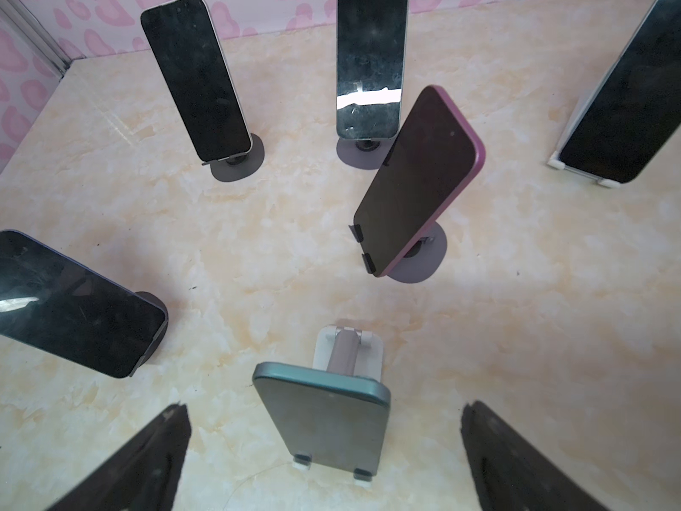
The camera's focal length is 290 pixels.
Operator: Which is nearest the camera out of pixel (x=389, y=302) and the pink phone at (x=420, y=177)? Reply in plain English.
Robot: That's the pink phone at (x=420, y=177).
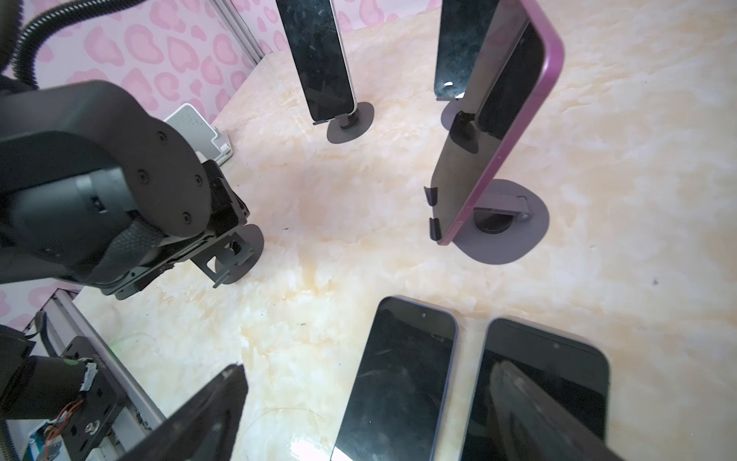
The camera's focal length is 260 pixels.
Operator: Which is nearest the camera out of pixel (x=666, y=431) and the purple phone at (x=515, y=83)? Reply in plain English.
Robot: That's the purple phone at (x=515, y=83).
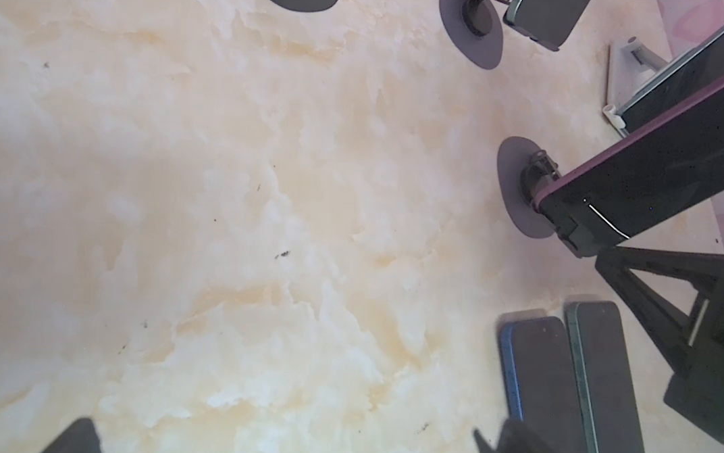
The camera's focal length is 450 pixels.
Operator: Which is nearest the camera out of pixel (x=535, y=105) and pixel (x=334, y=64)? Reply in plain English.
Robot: That's pixel (x=334, y=64).
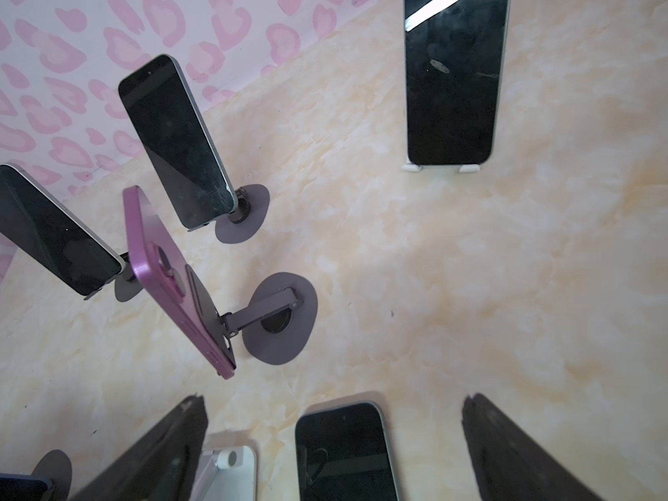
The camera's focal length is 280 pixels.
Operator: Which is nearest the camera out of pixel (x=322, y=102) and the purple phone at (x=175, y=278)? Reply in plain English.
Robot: That's the purple phone at (x=175, y=278).
